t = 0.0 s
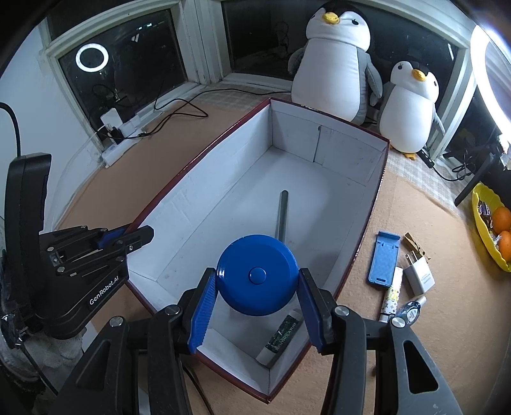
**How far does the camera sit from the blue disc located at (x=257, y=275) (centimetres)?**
~11.0 centimetres

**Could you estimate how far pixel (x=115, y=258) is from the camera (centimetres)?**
~11.9 centimetres

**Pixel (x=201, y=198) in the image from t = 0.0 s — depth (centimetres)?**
~24.6 centimetres

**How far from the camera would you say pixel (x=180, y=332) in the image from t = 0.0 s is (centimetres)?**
~6.9 centimetres

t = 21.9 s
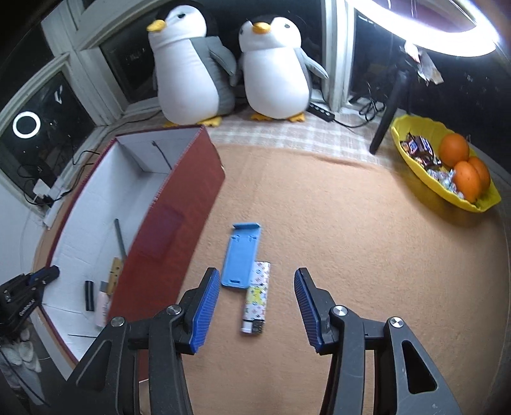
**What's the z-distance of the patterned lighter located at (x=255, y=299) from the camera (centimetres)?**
~20.0 centimetres

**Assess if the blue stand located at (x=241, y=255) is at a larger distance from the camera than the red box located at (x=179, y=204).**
yep

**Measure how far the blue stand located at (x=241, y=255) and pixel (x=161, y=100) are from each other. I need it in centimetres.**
~37.3 centimetres

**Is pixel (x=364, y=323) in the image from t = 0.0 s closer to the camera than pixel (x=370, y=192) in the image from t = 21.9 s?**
yep

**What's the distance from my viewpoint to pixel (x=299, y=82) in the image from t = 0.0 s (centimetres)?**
~33.7 centimetres

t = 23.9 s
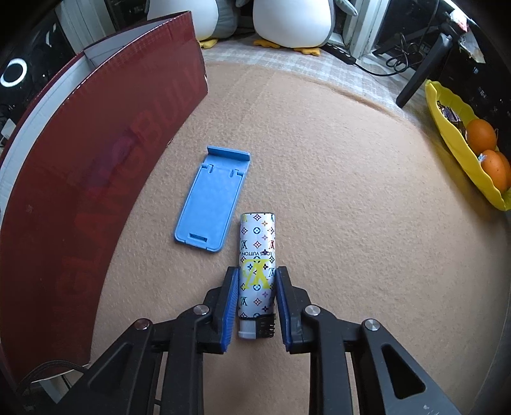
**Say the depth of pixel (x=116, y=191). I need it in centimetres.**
~11.6 centimetres

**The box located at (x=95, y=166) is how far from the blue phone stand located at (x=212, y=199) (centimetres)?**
~8.5 centimetres

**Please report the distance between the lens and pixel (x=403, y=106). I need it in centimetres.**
~18.3 centimetres

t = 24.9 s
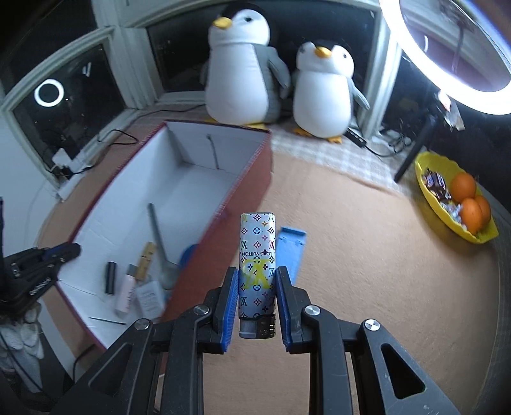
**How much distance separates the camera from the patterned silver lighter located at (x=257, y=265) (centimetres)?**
~11.5 centimetres

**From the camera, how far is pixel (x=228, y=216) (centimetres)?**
~19.5 centimetres

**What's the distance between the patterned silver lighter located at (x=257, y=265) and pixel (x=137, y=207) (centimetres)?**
~26.7 centimetres

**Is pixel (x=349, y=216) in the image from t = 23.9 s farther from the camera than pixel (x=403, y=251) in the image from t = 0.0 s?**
nope

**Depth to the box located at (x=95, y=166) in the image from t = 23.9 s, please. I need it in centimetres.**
~8.9 centimetres

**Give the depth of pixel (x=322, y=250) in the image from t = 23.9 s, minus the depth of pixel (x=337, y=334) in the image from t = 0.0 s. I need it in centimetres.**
6.6 centimetres

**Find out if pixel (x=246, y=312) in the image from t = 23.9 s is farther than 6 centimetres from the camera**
yep

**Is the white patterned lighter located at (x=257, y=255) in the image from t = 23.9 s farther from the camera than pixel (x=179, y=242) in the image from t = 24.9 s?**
nope

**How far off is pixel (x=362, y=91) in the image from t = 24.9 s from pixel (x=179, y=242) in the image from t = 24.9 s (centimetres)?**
~48.0 centimetres

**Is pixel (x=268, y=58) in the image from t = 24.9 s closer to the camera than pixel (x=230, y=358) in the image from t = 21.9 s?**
nope

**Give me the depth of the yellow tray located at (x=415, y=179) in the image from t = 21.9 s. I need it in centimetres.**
~24.9 centimetres

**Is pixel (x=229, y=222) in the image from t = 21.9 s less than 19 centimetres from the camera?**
nope

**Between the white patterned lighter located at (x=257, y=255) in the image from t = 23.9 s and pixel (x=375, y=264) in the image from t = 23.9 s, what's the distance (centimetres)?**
~9.2 centimetres

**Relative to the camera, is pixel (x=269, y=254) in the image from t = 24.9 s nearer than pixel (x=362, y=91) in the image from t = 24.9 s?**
yep

